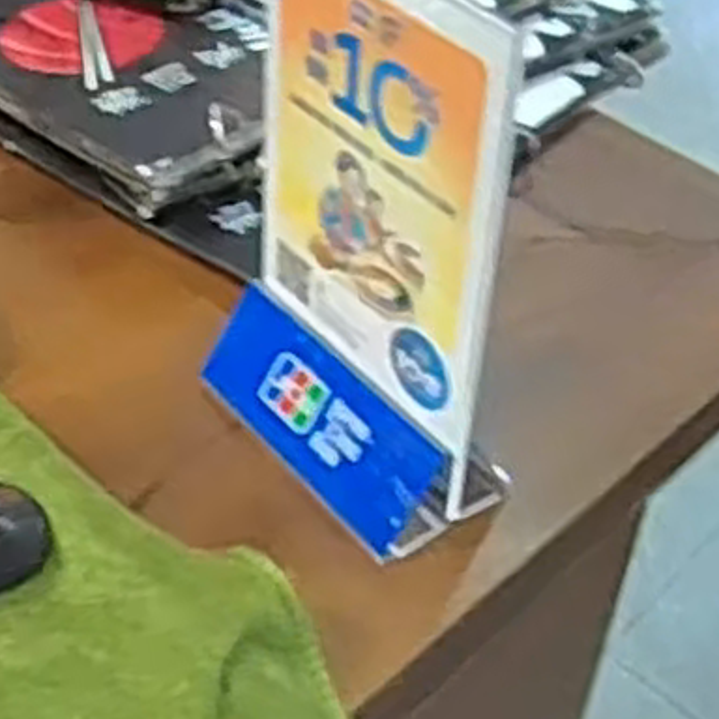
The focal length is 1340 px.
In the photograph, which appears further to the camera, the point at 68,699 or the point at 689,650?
the point at 689,650

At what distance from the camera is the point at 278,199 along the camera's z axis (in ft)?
1.480

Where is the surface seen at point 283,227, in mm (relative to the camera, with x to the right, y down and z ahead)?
(-26, -45, 456)

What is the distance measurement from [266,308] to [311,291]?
0.89 inches

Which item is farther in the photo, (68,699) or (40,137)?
(40,137)

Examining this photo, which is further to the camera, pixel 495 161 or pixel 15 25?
pixel 15 25

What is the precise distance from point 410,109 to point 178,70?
0.229 metres

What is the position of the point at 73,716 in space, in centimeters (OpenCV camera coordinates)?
(-7.9, 9.8, 38.4)

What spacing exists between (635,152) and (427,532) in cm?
27.8

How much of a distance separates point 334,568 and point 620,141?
300 millimetres

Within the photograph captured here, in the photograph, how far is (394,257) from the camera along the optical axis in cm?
41.0

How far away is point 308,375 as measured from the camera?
1.517 ft

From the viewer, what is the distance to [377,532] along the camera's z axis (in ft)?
1.457

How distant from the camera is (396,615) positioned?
0.427 meters

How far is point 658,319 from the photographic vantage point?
0.555 meters

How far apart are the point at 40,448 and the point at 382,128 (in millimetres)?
156

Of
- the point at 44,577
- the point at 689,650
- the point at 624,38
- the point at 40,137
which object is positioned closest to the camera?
the point at 44,577

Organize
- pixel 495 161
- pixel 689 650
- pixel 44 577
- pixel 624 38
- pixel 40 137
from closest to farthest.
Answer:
1. pixel 495 161
2. pixel 44 577
3. pixel 40 137
4. pixel 624 38
5. pixel 689 650

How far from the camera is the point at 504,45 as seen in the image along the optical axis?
331 mm

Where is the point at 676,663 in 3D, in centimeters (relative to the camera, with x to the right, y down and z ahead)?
(41.6, 39.6, 179.8)

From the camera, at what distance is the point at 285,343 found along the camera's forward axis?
0.469 m

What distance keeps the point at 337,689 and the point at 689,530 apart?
159.0cm

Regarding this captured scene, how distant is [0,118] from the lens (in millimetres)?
587
